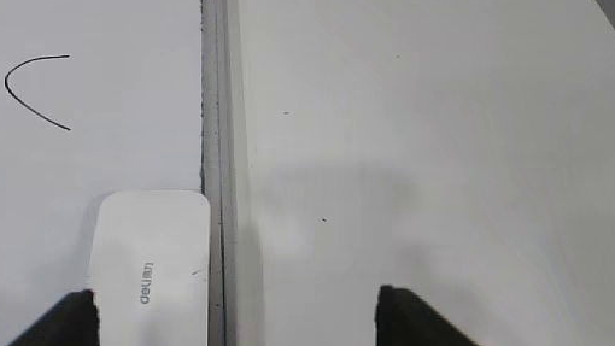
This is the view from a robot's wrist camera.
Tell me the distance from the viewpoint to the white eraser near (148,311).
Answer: 28.9 cm.
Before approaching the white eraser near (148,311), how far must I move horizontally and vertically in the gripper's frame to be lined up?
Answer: 4.0 cm left; 9.4 cm down.
